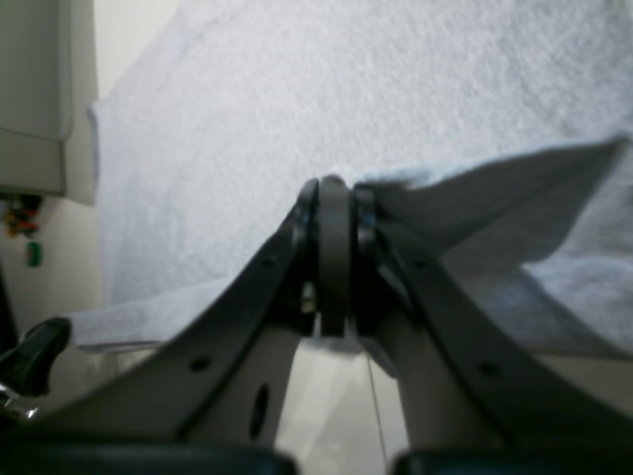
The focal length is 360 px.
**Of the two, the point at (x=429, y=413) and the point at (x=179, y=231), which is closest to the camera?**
The point at (x=429, y=413)

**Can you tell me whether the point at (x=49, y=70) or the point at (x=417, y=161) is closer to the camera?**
The point at (x=417, y=161)

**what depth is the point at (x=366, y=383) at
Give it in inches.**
9.3 inches

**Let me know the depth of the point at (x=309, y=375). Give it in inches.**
10.7 inches

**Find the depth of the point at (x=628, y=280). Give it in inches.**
5.3 inches

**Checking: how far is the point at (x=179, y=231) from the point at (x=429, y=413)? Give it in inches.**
15.2 inches

